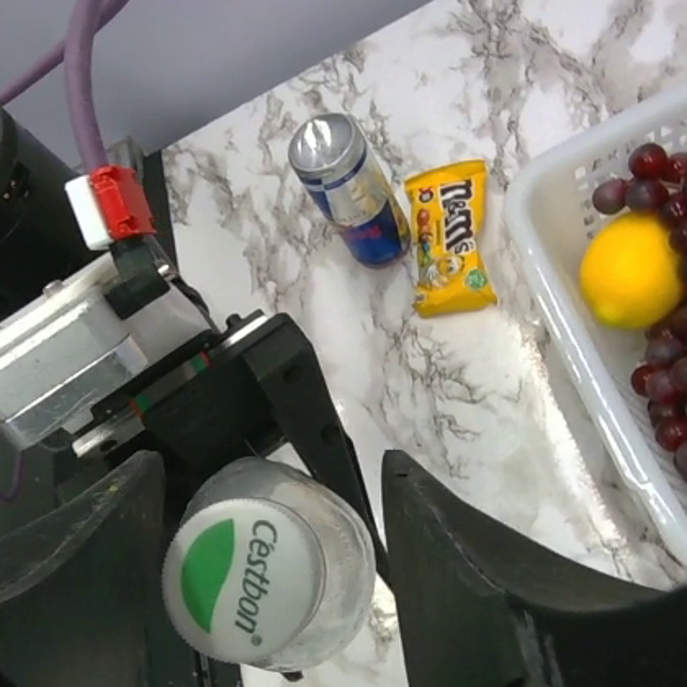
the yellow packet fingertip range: 41.3 centimeters
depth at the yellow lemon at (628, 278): 37.9 centimeters
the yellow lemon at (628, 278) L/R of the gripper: right
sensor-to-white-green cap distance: 12.5 centimeters
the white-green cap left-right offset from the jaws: left 0.4 centimeters
